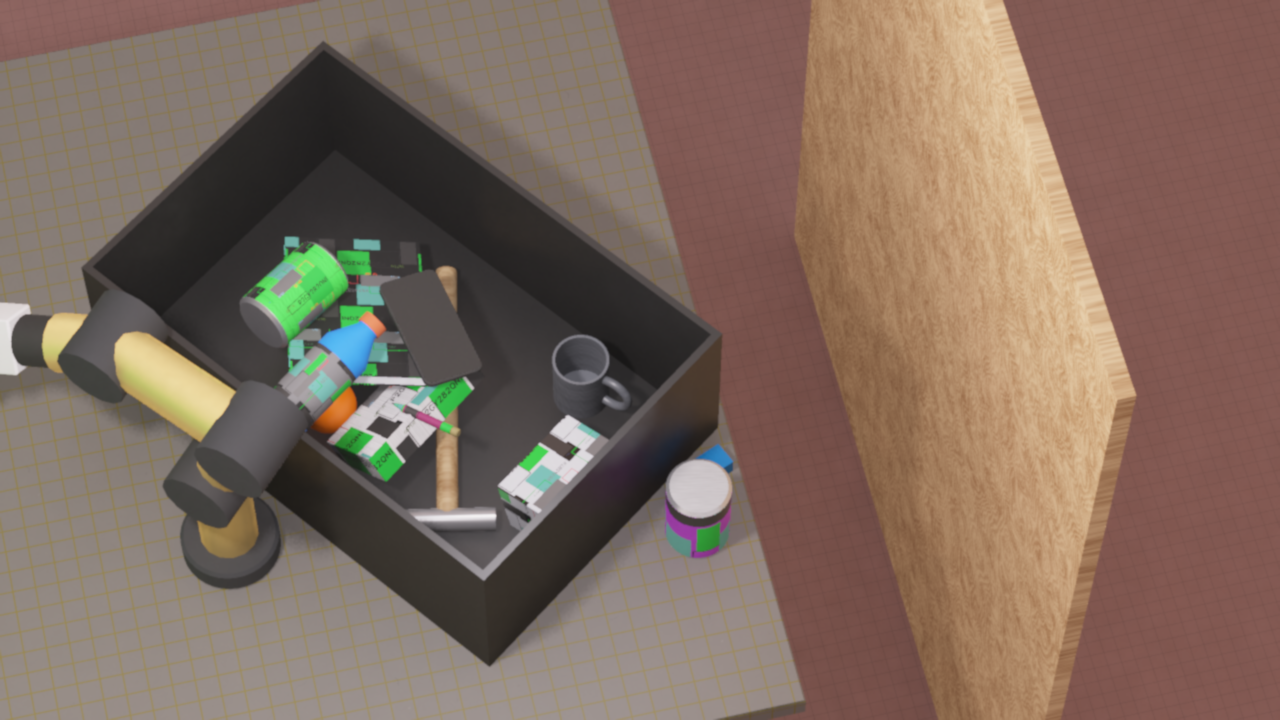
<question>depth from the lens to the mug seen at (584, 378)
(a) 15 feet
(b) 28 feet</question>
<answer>a</answer>
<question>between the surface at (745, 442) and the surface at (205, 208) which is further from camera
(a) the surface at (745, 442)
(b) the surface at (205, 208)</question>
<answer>a</answer>
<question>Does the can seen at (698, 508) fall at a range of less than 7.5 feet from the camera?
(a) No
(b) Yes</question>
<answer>a</answer>
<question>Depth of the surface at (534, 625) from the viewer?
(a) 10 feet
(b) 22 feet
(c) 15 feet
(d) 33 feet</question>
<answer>c</answer>
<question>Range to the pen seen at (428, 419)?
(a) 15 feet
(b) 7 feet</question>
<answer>a</answer>
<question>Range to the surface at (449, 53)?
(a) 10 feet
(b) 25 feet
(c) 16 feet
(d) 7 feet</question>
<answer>c</answer>
